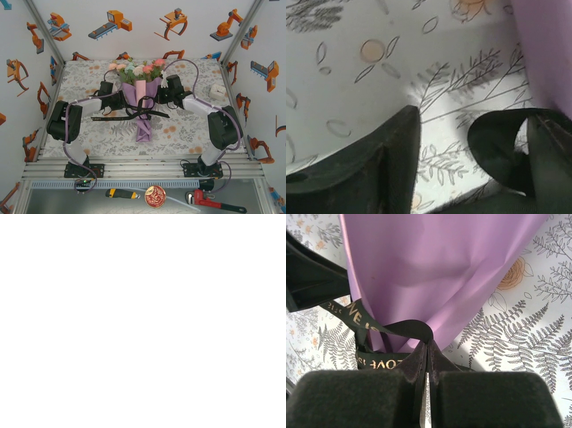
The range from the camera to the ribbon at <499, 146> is 6.7 in.
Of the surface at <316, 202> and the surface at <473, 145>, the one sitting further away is the surface at <473, 145>.
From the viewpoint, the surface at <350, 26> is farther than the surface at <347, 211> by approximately 2.2 in.
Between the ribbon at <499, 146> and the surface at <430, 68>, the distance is 2.1 in.
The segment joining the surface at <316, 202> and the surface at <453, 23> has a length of 4.1 in.
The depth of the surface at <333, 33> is 5.1 in.
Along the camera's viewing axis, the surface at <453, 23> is 5.8 in out.
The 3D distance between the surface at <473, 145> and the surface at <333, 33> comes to 3.3 in.
